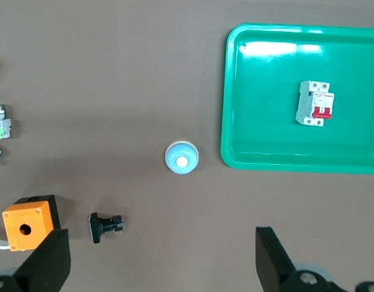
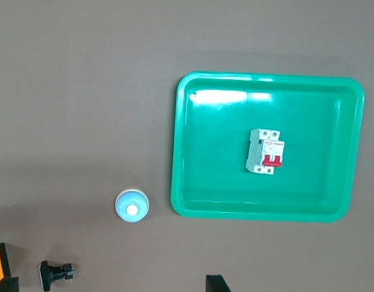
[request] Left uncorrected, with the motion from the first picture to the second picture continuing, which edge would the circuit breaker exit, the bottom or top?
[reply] bottom
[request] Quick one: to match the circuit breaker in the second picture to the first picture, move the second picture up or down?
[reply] up
